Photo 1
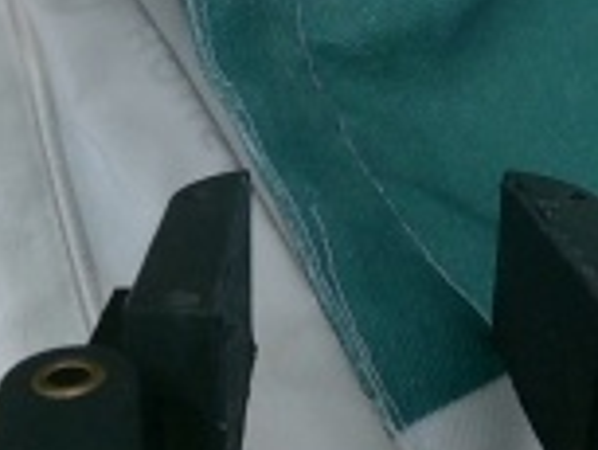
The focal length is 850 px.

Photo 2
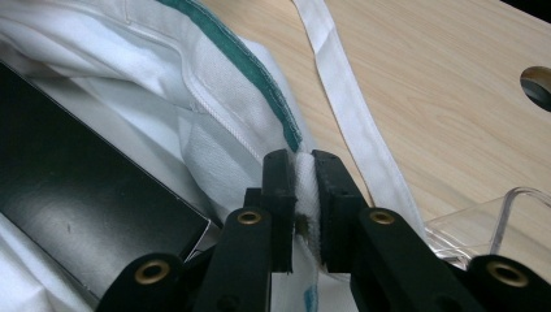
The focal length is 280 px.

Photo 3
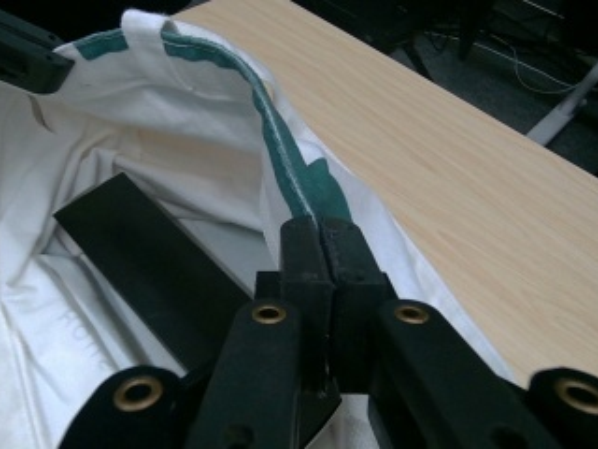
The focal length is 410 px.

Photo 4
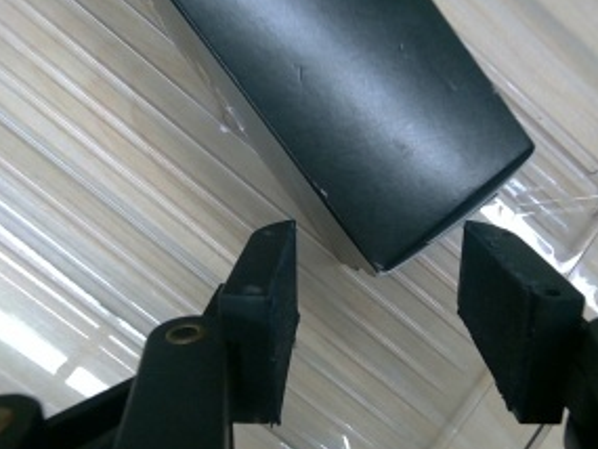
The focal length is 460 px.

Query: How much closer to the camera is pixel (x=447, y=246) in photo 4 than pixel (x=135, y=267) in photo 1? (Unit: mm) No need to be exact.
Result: 44mm.
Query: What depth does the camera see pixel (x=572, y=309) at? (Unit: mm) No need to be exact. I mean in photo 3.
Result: 303mm.
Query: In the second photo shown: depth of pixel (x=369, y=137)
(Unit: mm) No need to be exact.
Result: 203mm.
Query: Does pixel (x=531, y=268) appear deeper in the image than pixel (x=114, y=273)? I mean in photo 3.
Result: Yep.
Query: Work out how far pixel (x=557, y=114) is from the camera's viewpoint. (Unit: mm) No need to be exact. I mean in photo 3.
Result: 1448mm.
